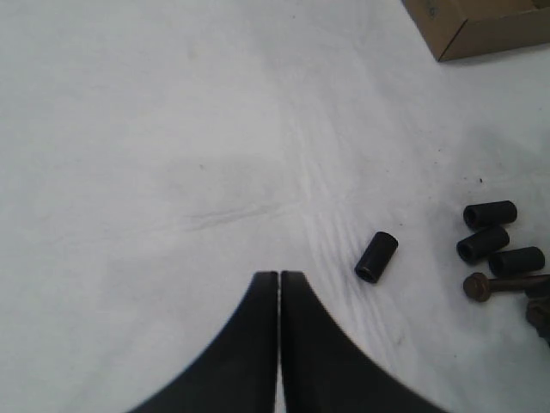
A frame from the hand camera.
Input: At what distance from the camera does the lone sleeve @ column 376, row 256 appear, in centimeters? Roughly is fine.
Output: About 29 cm.
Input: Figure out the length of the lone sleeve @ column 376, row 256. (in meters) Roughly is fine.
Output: About 0.04 m.
